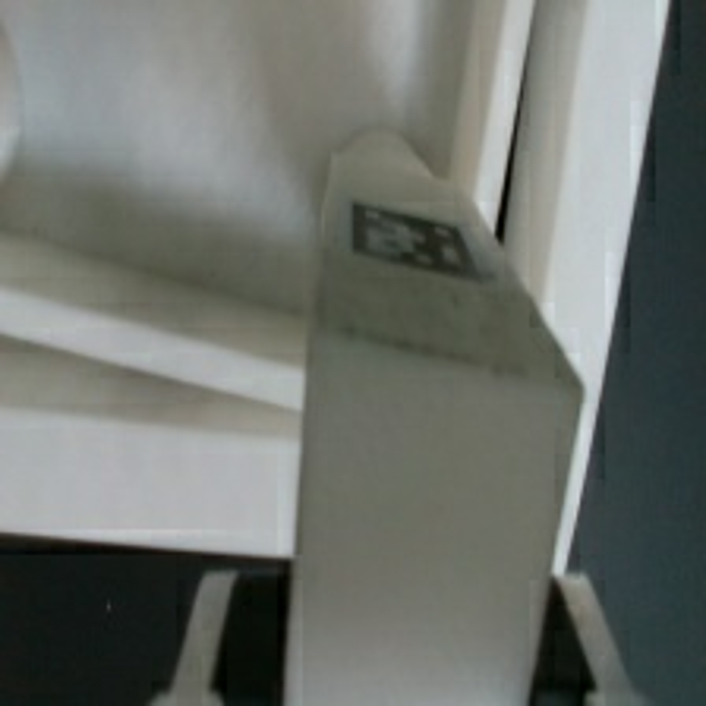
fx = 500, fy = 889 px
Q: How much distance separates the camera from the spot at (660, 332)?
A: 16.7cm
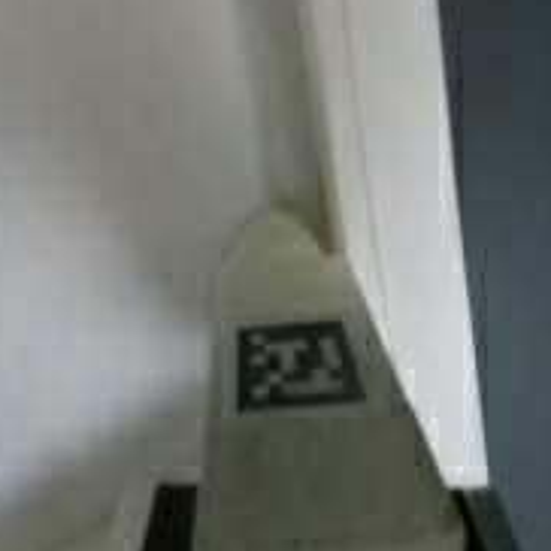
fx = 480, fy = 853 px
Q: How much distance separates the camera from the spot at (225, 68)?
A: 13.2cm
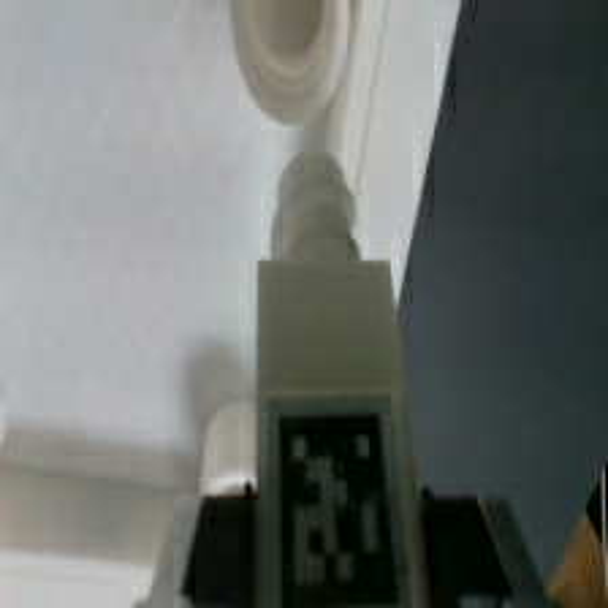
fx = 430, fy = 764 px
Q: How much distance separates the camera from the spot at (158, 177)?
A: 15.7cm
